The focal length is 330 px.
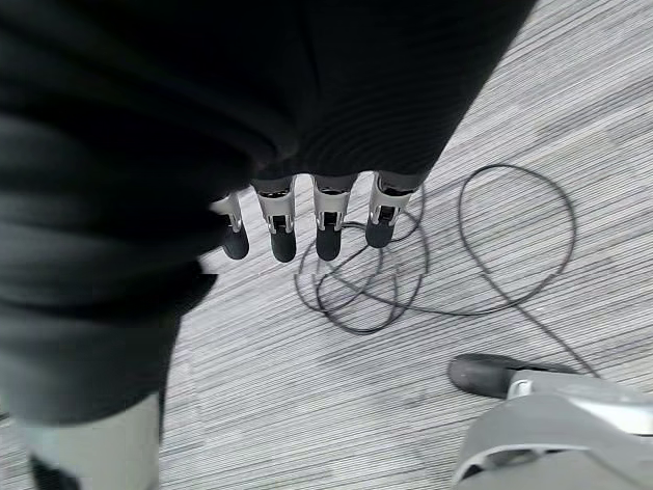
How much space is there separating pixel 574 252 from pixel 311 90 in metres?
0.640

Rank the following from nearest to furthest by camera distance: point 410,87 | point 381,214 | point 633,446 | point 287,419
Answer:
point 410,87, point 381,214, point 633,446, point 287,419

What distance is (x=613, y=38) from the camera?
0.594 metres

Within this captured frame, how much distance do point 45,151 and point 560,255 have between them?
0.670 meters

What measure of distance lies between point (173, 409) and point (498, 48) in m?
1.080

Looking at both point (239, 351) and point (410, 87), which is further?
point (239, 351)

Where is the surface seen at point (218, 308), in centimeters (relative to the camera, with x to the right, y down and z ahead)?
(-28.7, 17.0, 84.8)

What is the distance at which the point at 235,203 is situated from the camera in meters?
0.161

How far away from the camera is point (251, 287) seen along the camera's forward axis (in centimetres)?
80.5

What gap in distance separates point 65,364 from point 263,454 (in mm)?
856

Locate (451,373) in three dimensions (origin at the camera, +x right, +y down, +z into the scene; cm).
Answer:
(22.3, 23.1, 59.2)

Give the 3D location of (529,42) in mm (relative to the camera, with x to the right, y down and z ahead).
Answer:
(378, -377, 649)

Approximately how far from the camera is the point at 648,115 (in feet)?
1.831

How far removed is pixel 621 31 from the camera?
1.933 ft

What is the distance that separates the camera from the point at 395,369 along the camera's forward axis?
64.3cm

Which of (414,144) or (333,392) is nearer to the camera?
(414,144)

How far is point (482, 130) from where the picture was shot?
650 millimetres

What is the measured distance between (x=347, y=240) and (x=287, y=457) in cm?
51.5

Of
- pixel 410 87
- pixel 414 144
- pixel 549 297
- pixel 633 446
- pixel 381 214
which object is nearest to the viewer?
pixel 410 87

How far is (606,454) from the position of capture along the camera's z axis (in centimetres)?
20.5

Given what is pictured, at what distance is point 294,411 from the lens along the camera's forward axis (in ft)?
2.388

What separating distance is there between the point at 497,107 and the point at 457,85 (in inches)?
27.06

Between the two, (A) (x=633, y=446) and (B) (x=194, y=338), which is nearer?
(A) (x=633, y=446)
